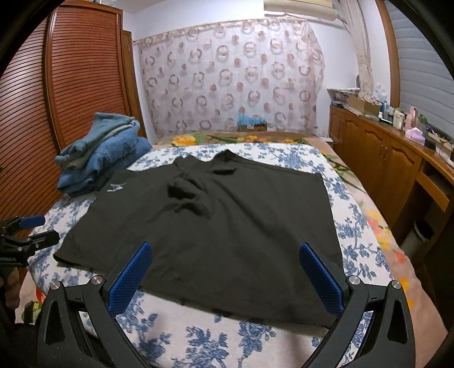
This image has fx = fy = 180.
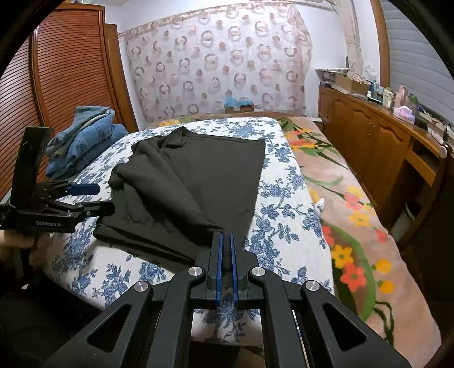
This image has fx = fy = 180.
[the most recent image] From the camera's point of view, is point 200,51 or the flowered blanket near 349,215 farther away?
Point 200,51.

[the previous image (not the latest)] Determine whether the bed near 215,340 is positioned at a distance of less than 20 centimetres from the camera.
Yes.

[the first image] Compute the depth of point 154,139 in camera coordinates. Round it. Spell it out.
Two hundred thirty centimetres.

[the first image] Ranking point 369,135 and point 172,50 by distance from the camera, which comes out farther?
Point 172,50.

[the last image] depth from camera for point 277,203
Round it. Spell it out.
Twenty-three centimetres.

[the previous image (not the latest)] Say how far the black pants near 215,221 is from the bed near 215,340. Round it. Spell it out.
Thirteen centimetres.

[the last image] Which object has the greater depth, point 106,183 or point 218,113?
Point 218,113.

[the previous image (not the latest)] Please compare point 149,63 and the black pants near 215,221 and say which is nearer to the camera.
The black pants near 215,221.

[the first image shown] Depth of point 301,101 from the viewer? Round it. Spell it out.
One hundred seventy-four centimetres.

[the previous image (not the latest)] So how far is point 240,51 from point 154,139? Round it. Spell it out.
One hundred sixty-two centimetres.

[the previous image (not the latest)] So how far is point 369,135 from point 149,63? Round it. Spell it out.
Two hundred fifty-four centimetres.

